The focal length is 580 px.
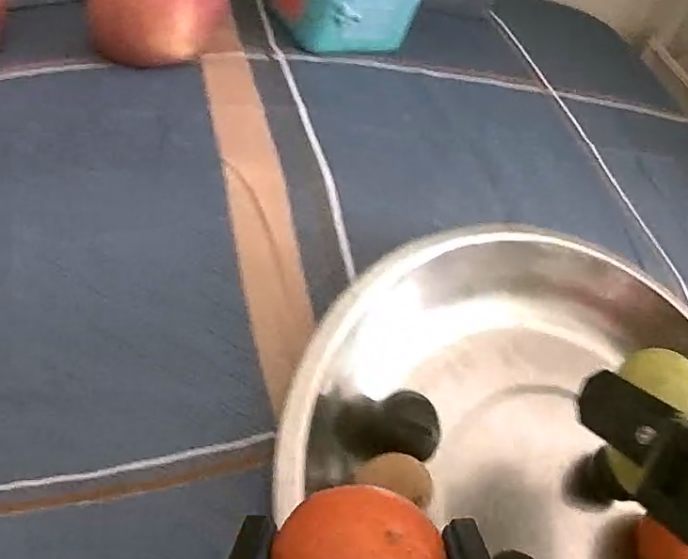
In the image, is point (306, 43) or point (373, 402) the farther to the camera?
point (306, 43)

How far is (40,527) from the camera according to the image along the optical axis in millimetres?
156

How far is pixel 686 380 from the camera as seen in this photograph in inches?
5.99

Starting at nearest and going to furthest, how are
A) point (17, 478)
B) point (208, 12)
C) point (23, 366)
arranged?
point (17, 478) < point (23, 366) < point (208, 12)

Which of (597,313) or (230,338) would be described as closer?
(230,338)

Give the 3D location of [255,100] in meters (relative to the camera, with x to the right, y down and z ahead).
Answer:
(-0.046, -0.095, 0.292)

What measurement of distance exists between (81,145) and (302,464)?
184mm

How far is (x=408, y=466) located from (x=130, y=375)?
102 mm

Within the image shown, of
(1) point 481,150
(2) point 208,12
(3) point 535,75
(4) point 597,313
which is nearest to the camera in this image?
(4) point 597,313

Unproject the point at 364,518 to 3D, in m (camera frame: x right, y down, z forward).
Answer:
(0.004, 0.043, 0.097)

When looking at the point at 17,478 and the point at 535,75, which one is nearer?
the point at 17,478

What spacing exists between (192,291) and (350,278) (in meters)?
0.065

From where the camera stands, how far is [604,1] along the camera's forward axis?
0.534m

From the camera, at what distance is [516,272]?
0.245 m

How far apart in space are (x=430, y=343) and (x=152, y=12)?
21.4cm

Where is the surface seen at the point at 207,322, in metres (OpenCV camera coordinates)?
(-0.051, 0.015, 0.213)

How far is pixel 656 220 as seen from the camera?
341mm

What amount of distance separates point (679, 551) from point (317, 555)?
0.560 ft

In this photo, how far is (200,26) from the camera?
11.20 inches

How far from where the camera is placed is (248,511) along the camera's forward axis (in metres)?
0.177

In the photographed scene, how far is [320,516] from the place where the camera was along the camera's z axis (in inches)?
3.88

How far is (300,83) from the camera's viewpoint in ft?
1.023

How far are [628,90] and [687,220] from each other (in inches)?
6.22
